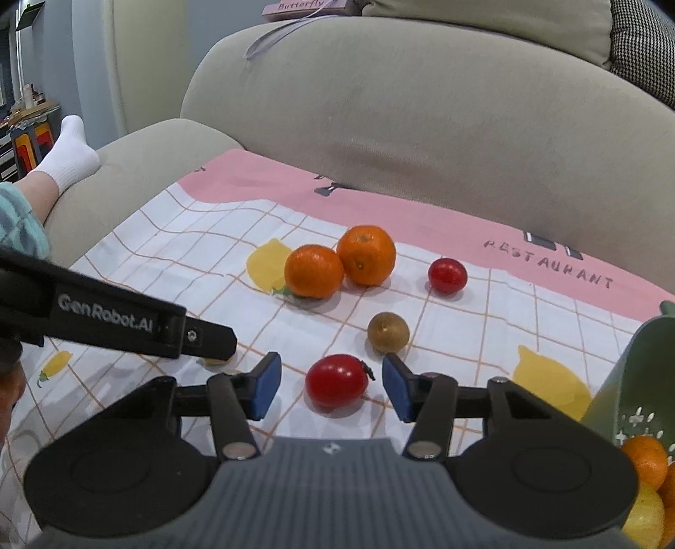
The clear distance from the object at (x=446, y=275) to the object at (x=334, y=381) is 0.10 m.
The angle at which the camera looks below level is 39 deg.
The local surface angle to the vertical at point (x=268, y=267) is 86 deg.
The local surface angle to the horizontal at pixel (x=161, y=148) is 18 deg.
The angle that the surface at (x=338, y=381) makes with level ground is 32 deg.
